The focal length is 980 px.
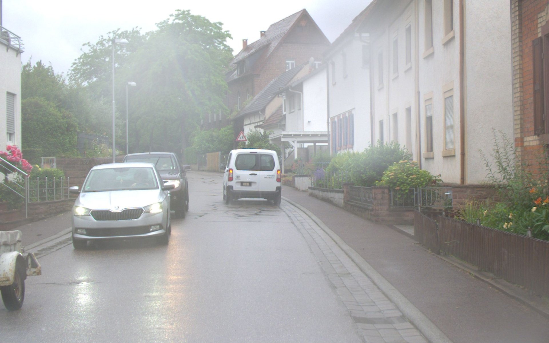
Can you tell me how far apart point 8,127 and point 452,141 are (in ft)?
37.9

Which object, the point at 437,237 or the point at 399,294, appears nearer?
the point at 399,294

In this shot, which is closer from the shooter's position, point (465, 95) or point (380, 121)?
point (465, 95)

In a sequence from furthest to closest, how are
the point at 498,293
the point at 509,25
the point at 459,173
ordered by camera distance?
the point at 459,173 > the point at 509,25 > the point at 498,293

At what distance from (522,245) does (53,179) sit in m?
17.6

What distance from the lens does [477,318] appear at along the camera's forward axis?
9.11 meters

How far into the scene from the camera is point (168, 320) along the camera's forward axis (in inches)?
362

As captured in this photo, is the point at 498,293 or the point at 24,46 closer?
the point at 498,293

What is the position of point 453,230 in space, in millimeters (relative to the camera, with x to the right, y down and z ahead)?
(2550, 880, 13852)

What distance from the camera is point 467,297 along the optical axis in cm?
1052

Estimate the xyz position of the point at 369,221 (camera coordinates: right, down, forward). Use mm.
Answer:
(2196, 1205, 22234)

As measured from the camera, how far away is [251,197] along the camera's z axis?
30765mm

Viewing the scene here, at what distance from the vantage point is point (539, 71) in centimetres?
1624

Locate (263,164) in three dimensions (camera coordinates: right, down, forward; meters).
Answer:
(-0.29, -0.10, 30.77)

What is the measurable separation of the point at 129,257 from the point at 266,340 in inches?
343

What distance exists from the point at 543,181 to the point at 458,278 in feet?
7.88

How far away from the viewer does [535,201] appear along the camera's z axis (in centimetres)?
1297

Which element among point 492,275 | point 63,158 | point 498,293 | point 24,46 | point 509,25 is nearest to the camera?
point 498,293

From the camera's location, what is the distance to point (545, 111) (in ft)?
51.4

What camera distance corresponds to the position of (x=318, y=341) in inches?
324

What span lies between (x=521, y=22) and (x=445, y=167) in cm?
793

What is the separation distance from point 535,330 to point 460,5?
16.1m

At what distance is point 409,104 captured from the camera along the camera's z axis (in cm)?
3079
